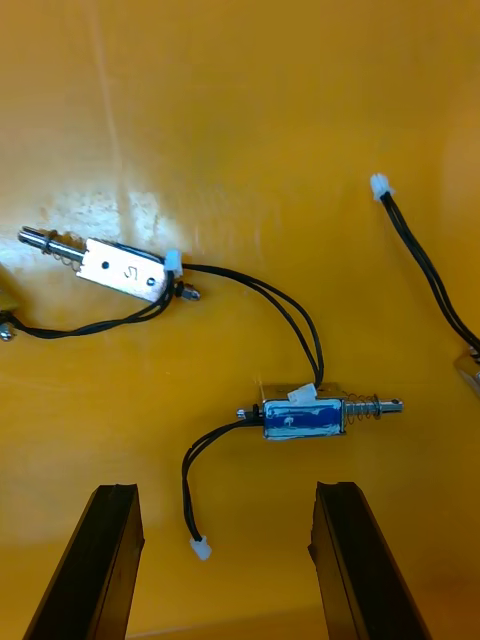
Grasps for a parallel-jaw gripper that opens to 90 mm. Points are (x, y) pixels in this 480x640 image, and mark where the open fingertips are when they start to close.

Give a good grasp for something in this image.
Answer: [[315, 341], [317, 451]]

